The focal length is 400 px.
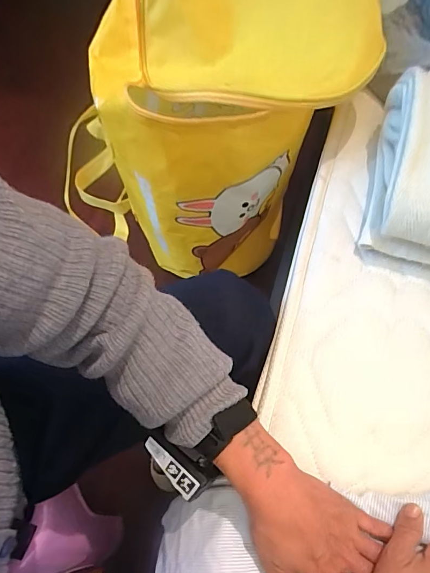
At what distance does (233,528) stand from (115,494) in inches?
19.27

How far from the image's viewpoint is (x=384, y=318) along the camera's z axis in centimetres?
42.9

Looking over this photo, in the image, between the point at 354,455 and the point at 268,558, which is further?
the point at 354,455

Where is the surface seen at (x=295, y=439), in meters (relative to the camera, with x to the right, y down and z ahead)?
(0.081, 0.154, 0.366)

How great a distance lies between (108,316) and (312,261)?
258 mm

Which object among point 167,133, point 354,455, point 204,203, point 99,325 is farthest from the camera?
point 204,203

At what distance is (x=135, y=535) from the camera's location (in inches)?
26.83

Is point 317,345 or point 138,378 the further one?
point 317,345

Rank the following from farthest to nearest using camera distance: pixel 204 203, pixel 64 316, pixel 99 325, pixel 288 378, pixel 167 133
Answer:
pixel 204 203 > pixel 167 133 > pixel 288 378 > pixel 99 325 > pixel 64 316

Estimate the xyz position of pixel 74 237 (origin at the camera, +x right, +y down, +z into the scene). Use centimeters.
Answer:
(-9.1, -2.8, 29.0)

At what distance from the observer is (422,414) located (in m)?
0.374

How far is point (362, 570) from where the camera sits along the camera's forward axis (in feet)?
0.936

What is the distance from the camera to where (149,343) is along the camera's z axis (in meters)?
0.300

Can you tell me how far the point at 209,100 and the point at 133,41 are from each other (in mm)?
163

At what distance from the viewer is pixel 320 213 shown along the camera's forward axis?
19.79 inches

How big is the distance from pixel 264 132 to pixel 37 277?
337 millimetres

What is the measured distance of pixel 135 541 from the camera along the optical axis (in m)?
0.676

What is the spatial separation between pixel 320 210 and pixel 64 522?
54.4cm

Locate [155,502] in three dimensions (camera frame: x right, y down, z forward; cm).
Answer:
(-11.6, 42.1, 71.1)

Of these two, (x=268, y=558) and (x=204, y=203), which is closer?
(x=268, y=558)

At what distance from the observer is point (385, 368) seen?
40.0 centimetres

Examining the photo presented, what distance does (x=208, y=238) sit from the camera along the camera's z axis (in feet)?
2.266

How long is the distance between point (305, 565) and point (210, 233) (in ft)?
1.667
